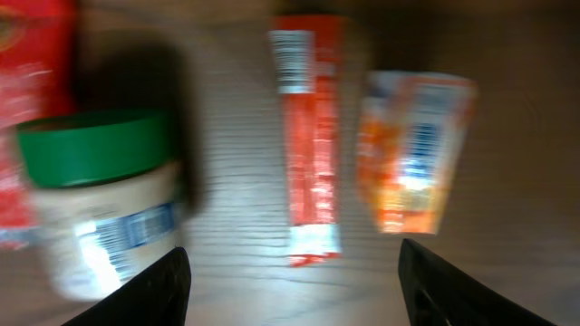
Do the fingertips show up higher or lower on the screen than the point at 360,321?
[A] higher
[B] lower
A
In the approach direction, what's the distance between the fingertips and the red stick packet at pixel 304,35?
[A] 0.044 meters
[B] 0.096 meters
B
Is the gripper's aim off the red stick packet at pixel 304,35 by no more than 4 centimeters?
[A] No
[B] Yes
A
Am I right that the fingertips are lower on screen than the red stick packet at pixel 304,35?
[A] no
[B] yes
B
